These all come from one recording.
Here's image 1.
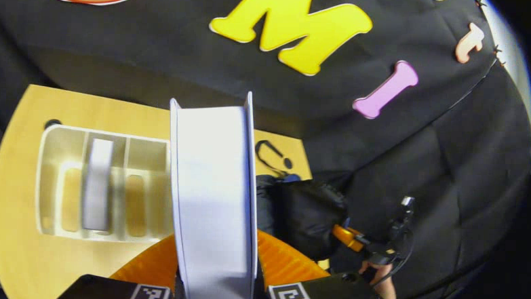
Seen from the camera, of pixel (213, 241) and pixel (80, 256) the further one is pixel (80, 256).
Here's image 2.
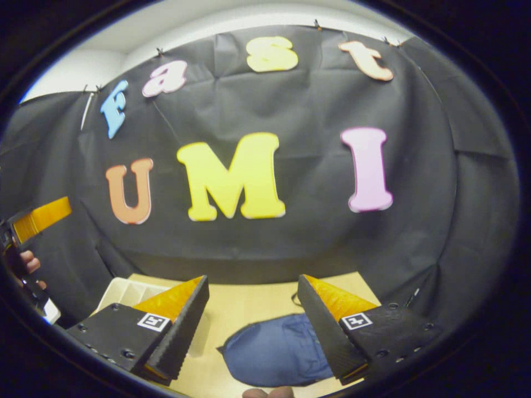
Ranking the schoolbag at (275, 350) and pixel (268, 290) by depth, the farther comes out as pixel (268, 290).
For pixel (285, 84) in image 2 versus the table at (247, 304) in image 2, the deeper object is the table at (247, 304) in image 2.
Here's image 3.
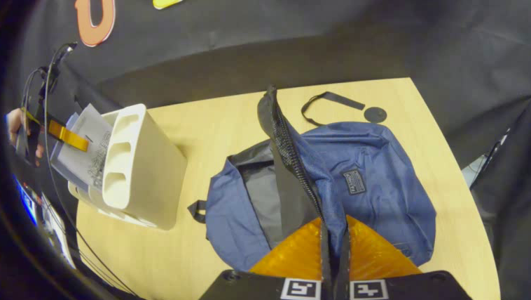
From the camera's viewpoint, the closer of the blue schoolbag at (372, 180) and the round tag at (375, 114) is the blue schoolbag.
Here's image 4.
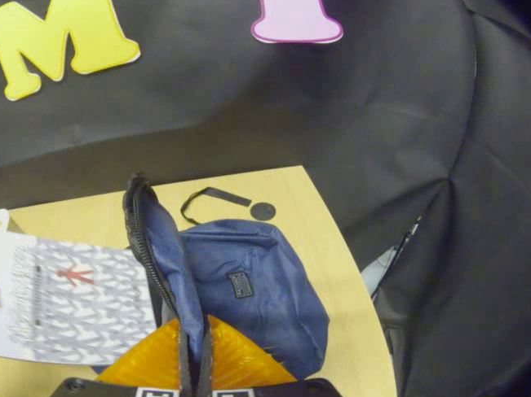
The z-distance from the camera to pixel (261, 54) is 17.9in.
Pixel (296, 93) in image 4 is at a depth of 21.3in.
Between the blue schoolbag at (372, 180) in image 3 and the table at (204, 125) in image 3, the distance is 19.5in.
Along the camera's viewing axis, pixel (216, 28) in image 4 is 15.9in out.
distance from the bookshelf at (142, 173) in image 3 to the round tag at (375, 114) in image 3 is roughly 21.4in
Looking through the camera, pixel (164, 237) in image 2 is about 26.0in away.
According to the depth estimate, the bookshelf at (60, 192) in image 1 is 12.2in from the camera.
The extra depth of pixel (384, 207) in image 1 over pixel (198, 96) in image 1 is 19.1in.
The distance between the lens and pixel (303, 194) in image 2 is 23.0in.
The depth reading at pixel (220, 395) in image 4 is 2.4in.
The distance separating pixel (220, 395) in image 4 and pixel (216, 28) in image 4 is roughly 21.8in.
